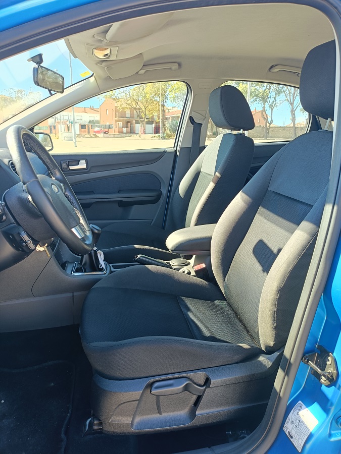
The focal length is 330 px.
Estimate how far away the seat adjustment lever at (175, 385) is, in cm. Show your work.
Opposite edges: (151, 386), (206, 386)
Actual size ≈ 13.0 cm
Apparent size = 206 - 151 = 55 px
Depth = focal length * actual size / apparent size = 330 * 13.0 / 55 = 78.0 cm
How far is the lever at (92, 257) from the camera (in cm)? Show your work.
Opposite edges: (90, 224), (95, 272)
Actual size ≈ 19.0 cm
Apparent size = sqrt((95 - 90)^2 + (272 - 224)^2) = 48 px
Depth = focal length * actual size / apparent size = 330 * 19.0 / 48 = 130.6 cm
